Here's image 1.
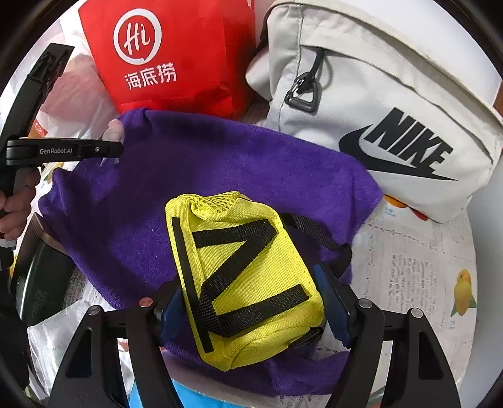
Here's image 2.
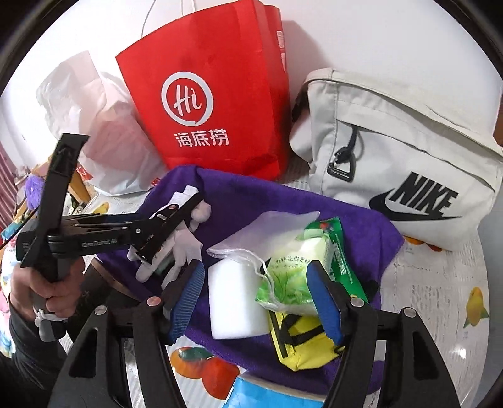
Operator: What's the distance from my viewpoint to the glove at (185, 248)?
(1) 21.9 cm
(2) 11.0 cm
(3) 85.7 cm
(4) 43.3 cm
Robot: (1) 21.9 cm
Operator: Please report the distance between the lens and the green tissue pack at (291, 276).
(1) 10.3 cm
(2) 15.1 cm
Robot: (2) 15.1 cm
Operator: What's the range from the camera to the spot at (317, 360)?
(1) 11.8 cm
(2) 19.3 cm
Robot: (1) 11.8 cm
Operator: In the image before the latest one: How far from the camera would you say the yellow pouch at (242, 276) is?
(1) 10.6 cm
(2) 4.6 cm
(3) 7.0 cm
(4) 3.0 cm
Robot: (1) 10.6 cm
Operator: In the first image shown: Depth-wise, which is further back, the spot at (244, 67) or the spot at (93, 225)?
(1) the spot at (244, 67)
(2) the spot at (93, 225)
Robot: (1) the spot at (244, 67)
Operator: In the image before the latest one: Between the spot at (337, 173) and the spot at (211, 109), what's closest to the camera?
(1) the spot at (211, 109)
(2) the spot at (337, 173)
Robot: (2) the spot at (337, 173)
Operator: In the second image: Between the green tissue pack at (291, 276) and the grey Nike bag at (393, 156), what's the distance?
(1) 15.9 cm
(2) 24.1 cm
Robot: (1) 15.9 cm
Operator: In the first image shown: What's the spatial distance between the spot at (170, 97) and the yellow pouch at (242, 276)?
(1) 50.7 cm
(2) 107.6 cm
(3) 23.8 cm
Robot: (3) 23.8 cm
